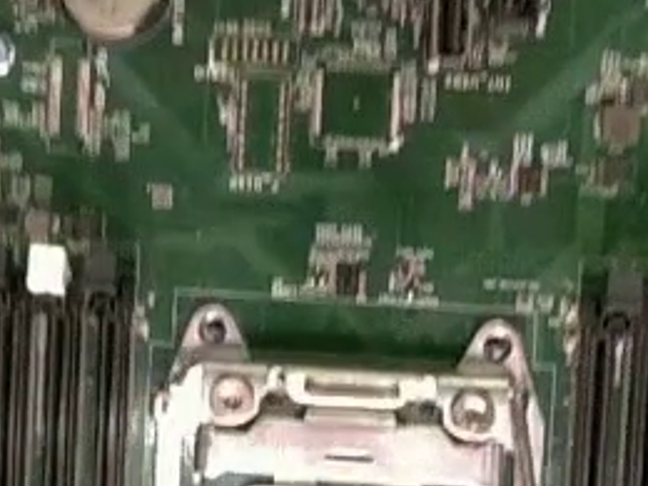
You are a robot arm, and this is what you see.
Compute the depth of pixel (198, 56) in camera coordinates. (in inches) approximately 7.6 inches
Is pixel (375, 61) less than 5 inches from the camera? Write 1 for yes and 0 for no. 0
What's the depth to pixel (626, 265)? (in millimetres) approximately 195 millimetres
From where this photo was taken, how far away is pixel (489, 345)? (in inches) approximately 7.8 inches
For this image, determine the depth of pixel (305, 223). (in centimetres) approximately 19.5 centimetres
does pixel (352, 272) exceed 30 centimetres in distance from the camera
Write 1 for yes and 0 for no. 0
